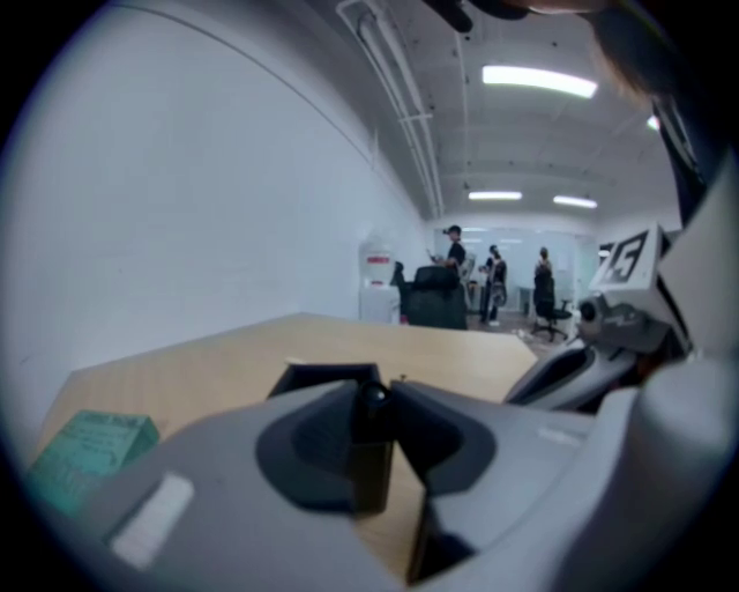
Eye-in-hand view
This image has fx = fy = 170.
The range from the camera to the black square pen holder @ (329, 377) is 0.16m.
distance from the spot at pixel (342, 200) to the black square pen holder @ (329, 377) is roughly 1.33m
Between the spot at pixel (375, 223) and the spot at pixel (418, 157), the one that lies farther from the camera is the spot at pixel (418, 157).
Checking the spot at pixel (431, 290) against the spot at pixel (502, 320), the farther from the camera turns out to be the spot at pixel (502, 320).
The depth of the spot at pixel (342, 200) is 1.21m.
The spot at pixel (422, 320) appears at a camera distance of 1.16m.
Straight-line distance, the spot at pixel (375, 223) to the spot at pixel (502, 320): 3.34m.
